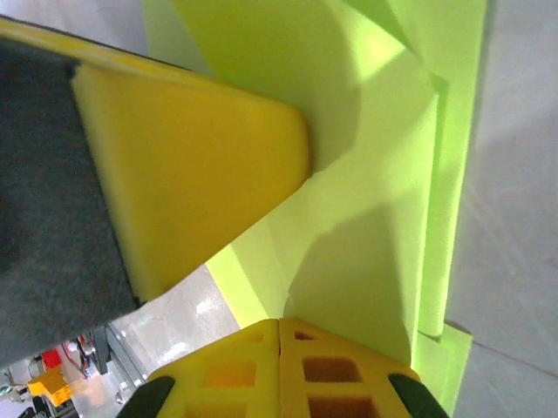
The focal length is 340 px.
the point at (438,363) z distance from camera	6.2 cm
more distant of the point at (361,186) / the point at (527,79)	the point at (361,186)
the point at (372,252) to the point at (361,186) dist	1.3 cm
the point at (466,358) distance from the point at (438,76)	4.6 cm
the point at (466,358) or the point at (145,362) farther away	the point at (145,362)
